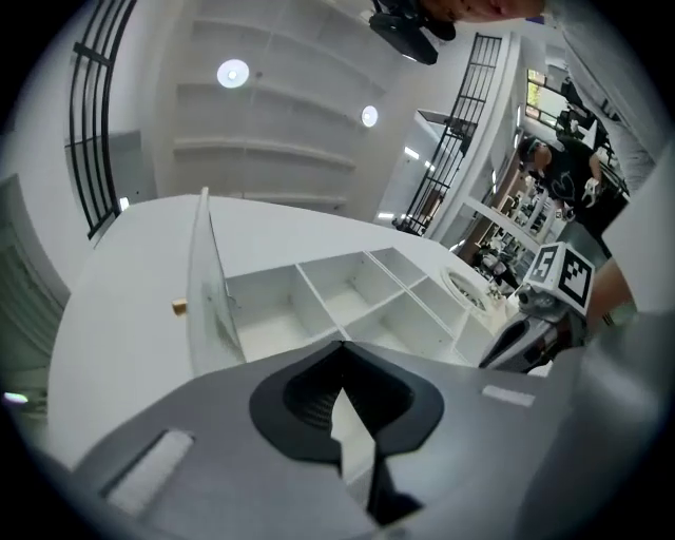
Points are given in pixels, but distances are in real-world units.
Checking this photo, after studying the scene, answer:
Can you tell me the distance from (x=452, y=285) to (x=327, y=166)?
443.5 cm

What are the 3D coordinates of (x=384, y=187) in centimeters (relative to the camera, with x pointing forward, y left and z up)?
(465.6, -145.1, 258.1)

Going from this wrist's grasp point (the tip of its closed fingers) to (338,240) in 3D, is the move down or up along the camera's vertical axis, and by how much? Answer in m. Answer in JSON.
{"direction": "up", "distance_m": 0.288}

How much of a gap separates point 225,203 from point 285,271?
1403mm

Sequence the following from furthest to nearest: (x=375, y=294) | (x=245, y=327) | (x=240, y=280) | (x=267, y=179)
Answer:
(x=267, y=179) → (x=375, y=294) → (x=245, y=327) → (x=240, y=280)

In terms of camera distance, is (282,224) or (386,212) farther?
(386,212)

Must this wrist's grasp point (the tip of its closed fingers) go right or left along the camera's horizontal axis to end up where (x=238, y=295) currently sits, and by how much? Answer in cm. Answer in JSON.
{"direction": "left", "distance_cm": 38.2}

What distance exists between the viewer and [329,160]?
4.048 meters

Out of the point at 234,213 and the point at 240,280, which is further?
the point at 234,213

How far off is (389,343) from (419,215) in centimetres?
429.1

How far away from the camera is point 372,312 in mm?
565

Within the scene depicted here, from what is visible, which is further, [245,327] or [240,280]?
[245,327]

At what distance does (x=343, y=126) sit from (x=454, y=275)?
4.592 metres

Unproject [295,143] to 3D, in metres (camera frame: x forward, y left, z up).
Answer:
(3.284, 1.065, 3.076)

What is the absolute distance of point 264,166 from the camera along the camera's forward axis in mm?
3255

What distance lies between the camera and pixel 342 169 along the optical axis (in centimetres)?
442.8

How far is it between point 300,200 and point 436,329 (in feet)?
15.056

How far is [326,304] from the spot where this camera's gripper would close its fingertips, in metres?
0.698

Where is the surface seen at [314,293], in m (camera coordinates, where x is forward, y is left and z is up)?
(0.521, 0.080, -0.086)

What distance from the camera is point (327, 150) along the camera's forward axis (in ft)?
12.470

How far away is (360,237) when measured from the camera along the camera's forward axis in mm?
1553

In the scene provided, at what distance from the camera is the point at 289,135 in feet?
10.067

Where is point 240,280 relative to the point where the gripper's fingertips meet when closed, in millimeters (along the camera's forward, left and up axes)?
(383, 342, 12)

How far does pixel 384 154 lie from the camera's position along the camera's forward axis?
162.20 inches

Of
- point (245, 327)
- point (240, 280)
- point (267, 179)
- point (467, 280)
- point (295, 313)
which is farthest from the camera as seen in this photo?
point (267, 179)

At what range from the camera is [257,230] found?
1133 mm

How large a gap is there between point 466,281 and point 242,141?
4.716 metres
